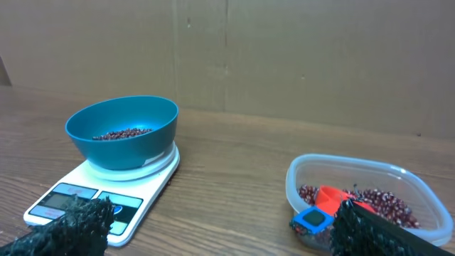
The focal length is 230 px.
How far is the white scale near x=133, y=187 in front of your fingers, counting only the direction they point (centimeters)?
19.5cm.
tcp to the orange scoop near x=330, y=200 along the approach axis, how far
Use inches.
5.3in.
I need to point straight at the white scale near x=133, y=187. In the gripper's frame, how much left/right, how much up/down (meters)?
Left: 0.136m, then down: 0.147m.
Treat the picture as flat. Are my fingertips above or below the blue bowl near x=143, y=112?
Below.
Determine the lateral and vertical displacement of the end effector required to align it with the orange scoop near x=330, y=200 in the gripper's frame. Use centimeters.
Right: 12.0cm, then down: 11.4cm.
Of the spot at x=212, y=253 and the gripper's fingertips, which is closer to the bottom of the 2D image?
The spot at x=212, y=253.
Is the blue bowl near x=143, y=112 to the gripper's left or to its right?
Left.
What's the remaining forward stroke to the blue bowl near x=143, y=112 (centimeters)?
34.3cm.
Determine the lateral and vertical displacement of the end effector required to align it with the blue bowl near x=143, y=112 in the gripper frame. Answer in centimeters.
Left: 16.2cm, then down: 8.8cm.
